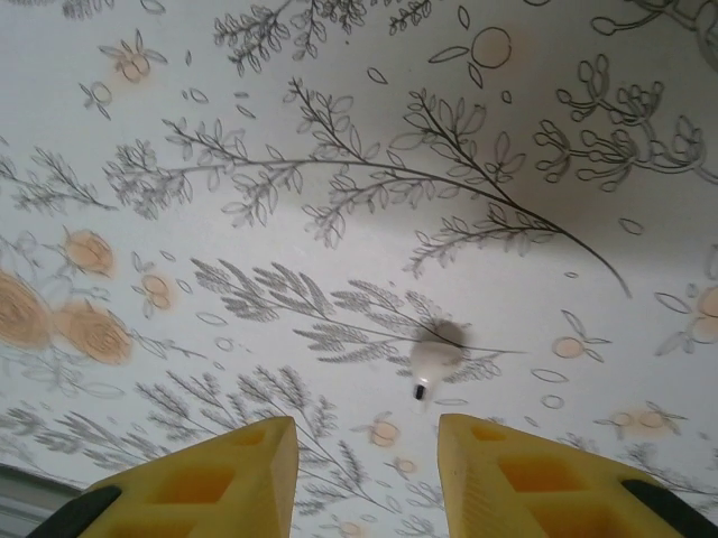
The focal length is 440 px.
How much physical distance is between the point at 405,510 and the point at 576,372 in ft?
0.326

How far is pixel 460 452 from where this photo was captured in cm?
7.4

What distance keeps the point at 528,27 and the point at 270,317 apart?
0.114 metres

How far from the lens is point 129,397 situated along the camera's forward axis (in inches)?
7.39

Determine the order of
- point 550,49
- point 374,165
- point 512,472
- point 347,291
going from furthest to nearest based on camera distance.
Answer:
point 347,291 → point 374,165 → point 550,49 → point 512,472

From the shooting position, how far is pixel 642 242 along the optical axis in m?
0.116

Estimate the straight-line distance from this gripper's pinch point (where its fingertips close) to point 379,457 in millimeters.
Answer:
91

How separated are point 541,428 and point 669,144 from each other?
9.9 centimetres

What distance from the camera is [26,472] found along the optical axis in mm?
235

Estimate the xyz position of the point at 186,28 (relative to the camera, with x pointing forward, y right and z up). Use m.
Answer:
(0.113, -0.046, 0.063)

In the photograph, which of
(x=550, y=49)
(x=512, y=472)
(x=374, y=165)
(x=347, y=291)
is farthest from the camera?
(x=347, y=291)

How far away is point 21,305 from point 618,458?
23.4 cm

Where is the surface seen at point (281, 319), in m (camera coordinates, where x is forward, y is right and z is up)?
(0.152, -0.028, -0.018)

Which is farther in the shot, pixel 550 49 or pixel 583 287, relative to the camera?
pixel 583 287

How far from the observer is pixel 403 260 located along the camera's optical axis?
132 millimetres

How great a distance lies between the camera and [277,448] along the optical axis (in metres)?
0.076

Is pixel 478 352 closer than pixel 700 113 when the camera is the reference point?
No

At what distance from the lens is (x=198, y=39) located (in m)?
0.114

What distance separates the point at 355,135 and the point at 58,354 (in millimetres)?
160

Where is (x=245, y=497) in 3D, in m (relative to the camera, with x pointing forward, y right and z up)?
(0.061, -0.016, -0.032)

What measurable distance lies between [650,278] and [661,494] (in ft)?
0.255

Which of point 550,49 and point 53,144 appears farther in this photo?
point 53,144

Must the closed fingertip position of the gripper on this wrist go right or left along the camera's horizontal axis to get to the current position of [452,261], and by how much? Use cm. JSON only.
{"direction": "right", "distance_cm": 2.5}

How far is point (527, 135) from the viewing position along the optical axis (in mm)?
109

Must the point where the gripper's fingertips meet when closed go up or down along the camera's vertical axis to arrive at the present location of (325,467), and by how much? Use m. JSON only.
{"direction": "down", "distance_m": 0.049}

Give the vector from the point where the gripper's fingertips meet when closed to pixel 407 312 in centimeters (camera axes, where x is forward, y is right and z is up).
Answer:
(4.7, 1.3, 2.2)

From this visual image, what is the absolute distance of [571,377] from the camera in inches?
5.51
